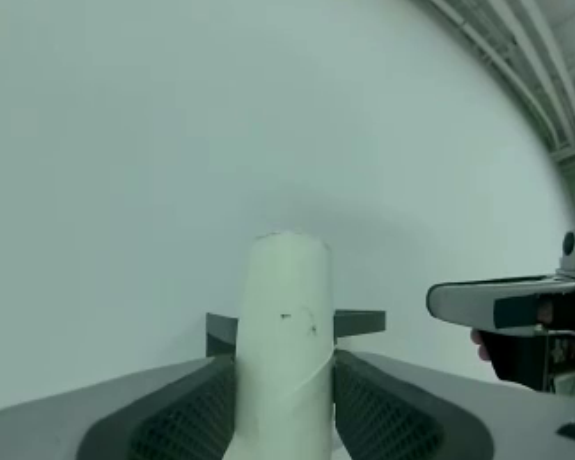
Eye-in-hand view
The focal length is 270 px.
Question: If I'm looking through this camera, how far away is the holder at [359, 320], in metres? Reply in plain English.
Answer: The z-distance from the camera to the holder at [359, 320] is 0.262 m.

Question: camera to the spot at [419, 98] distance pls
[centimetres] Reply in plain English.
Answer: The camera sees the spot at [419, 98] at a depth of 66.1 cm.

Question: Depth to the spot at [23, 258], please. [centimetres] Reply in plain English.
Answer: The spot at [23, 258] appears at a camera distance of 19.1 cm.

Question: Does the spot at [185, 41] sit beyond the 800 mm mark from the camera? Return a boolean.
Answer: false

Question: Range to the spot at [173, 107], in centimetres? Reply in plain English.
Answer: The spot at [173, 107] sits 30.2 cm from the camera.

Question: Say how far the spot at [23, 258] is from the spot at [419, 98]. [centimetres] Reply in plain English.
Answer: The distance from the spot at [23, 258] to the spot at [419, 98] is 87.3 cm.

